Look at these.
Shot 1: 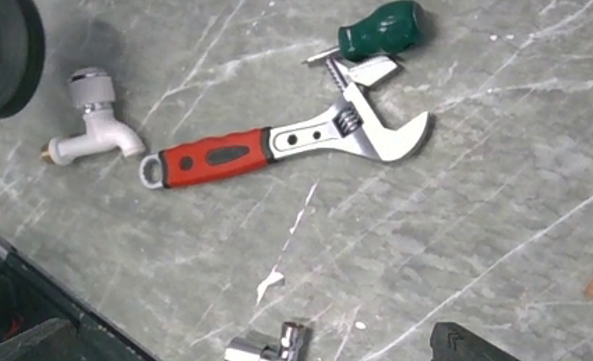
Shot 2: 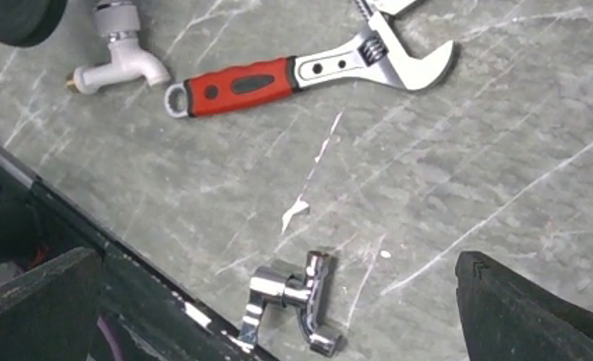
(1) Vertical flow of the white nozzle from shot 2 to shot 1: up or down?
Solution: down
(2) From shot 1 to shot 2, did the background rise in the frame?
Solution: yes
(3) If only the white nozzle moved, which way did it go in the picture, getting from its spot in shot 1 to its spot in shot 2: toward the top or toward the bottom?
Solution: toward the top
